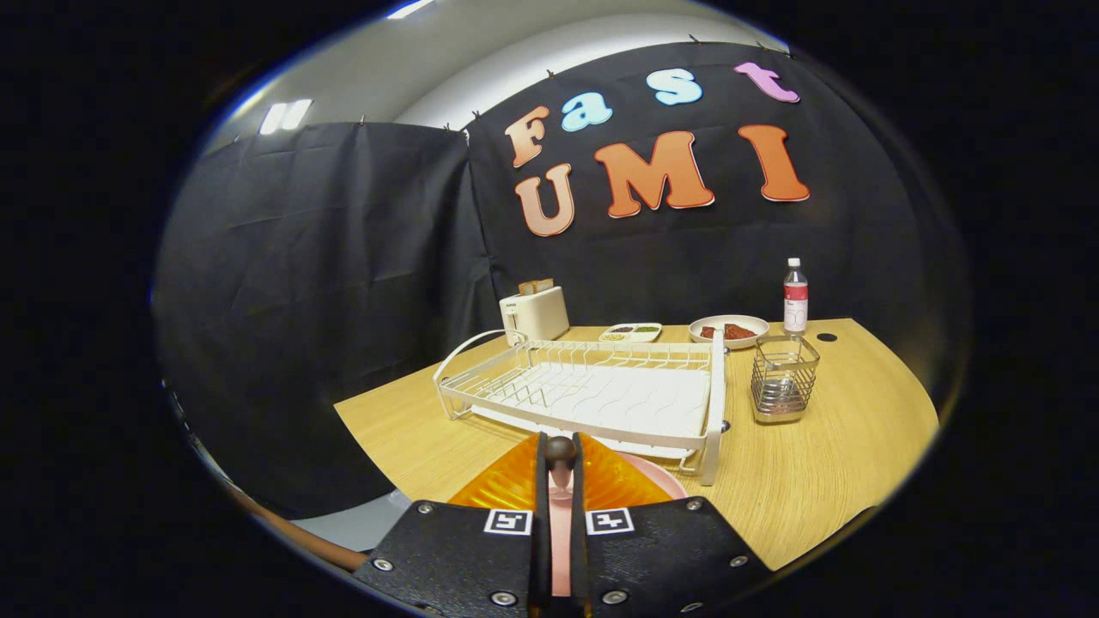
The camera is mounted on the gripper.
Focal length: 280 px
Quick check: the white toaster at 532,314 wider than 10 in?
No
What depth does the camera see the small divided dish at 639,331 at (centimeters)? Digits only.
68.1
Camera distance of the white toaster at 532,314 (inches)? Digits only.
27.8
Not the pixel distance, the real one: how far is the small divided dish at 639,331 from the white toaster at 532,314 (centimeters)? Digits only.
27.1
